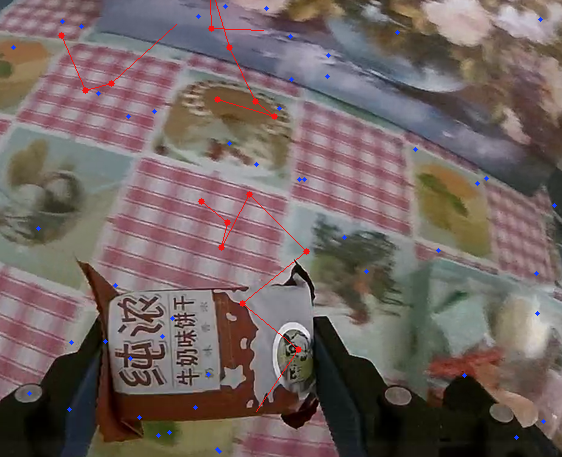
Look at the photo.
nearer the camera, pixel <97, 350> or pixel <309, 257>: pixel <97, 350>
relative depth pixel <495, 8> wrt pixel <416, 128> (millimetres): -114
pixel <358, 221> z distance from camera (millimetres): 322
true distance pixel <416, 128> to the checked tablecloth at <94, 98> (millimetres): 344
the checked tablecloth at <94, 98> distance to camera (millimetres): 291
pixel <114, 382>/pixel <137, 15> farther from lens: pixel <137, 15>
